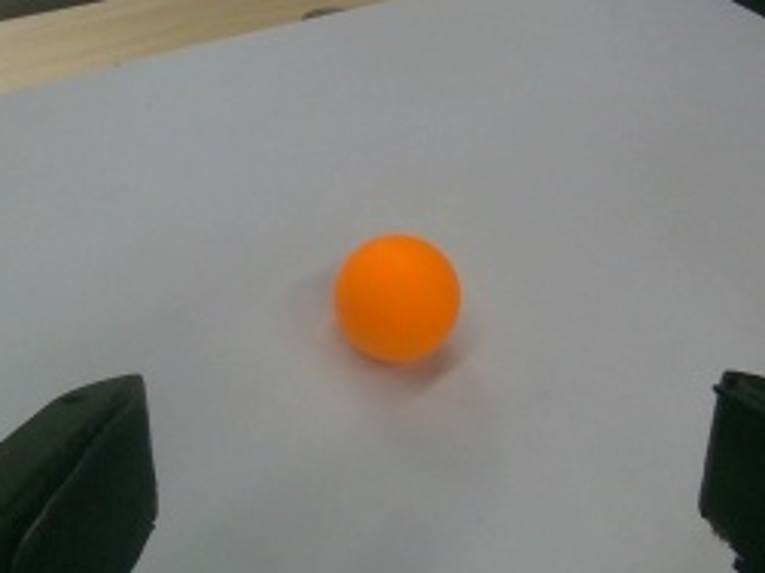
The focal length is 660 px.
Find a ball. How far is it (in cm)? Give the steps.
Pixel: (397, 300)
Endpoints: (332, 290), (459, 311)
Span in pixels = sqrt((459 - 332)^2 + (311 - 290)^2) = 129 px
Physical span ≈ 3.9 cm
Depth = focal length * physical span / span in pixels = 660 * 3.9 / 129 = 20.0 cm
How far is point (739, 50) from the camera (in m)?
0.404
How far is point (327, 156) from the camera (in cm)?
28.1
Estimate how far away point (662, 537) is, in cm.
19.3
